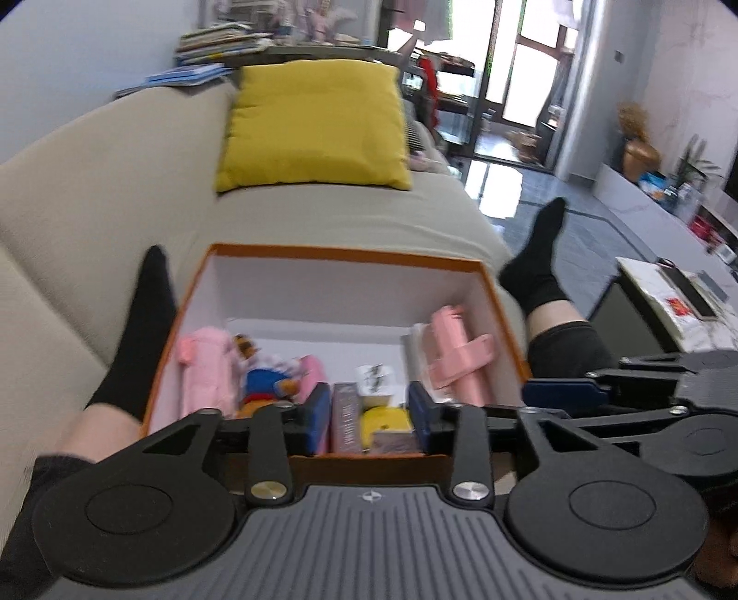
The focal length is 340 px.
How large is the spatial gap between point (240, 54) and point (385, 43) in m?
1.329

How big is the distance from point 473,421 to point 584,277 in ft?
5.335

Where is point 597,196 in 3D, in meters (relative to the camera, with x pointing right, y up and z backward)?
(1.723, 0.866, -2.130)

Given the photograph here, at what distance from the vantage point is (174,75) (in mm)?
567

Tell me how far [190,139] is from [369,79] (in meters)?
0.459

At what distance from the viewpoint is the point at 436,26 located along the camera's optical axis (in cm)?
173.6

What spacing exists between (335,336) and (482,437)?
0.323 meters

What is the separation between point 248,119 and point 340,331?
60.2cm

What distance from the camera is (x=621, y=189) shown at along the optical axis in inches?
73.07

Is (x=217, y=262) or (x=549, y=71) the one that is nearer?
(x=217, y=262)

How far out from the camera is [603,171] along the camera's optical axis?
6.639ft

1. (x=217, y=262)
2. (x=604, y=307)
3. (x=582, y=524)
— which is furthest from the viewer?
(x=604, y=307)

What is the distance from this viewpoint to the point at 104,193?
1.091 ft

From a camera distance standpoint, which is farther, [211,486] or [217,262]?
[217,262]

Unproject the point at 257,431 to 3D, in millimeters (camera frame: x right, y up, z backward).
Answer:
(-27, -28, -75)

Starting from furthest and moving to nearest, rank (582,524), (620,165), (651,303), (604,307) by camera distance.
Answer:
(620,165) > (604,307) > (651,303) > (582,524)

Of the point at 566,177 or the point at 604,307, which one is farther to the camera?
the point at 566,177

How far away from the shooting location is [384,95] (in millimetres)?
737

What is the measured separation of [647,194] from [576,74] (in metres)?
1.067

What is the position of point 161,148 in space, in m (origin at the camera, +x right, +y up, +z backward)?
(-0.352, 0.272, -0.459)

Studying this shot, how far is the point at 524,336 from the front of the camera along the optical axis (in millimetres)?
430

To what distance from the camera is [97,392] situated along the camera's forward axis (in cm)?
24.4

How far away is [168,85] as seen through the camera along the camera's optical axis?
1.731 feet
